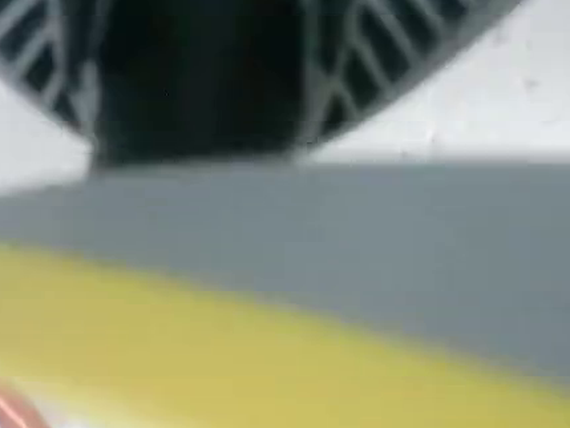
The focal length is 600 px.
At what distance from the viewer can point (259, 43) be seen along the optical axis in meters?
0.084

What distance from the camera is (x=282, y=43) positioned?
0.086 m

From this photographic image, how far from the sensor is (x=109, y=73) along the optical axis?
3.35 inches

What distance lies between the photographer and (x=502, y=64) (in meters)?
0.336

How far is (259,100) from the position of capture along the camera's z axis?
0.081 metres

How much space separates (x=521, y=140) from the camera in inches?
11.87

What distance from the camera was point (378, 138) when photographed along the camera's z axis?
1.025 ft

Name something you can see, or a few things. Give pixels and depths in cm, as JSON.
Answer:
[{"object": "black sleeve", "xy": [199, 49], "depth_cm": 8.2}]

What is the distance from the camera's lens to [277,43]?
8.5 centimetres
